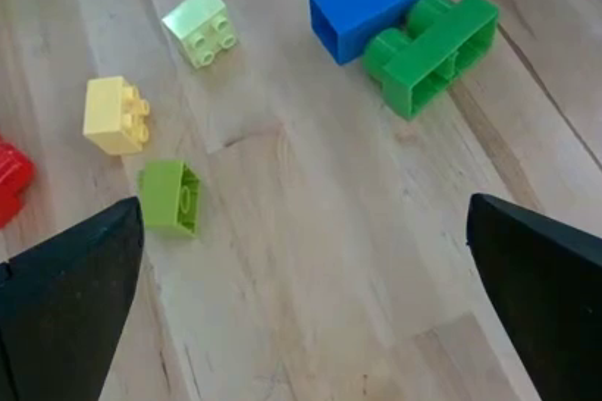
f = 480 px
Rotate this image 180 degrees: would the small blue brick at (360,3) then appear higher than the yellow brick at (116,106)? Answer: No
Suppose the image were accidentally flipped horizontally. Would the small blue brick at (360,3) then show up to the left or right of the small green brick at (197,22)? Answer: Left
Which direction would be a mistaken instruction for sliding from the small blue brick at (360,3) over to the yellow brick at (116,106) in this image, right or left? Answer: Right
